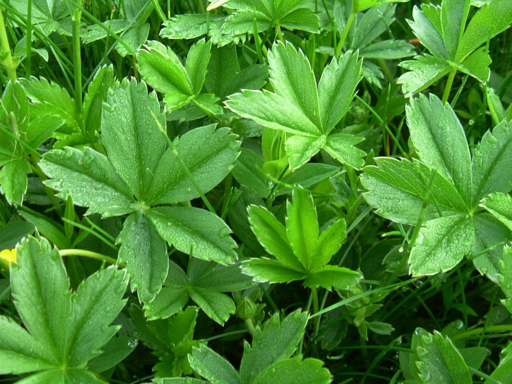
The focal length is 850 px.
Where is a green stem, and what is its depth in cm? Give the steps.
Location: (89, 255)
Endpoints: (59, 250), (123, 264)
Span in the image = sqrt((123 - 59)**2 + (264 - 250)**2) = 66 px
Physical span ~ 1.4 cm
Depth = focal length * physical span / span in the image = 850 * 1.4 / 66 = 18.0 cm
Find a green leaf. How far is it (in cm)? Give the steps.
Location: (43, 295)
Endpoints: (30, 237), (57, 363)
Span in the image = sqrt((57 - 30)**2 + (363 - 237)**2) = 129 px
Physical span ~ 2.5 cm
Depth = focal length * physical span / span in the image = 850 * 2.5 / 129 = 16.5 cm
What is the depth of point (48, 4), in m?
0.237
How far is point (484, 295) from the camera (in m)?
0.208
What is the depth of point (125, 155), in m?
0.184
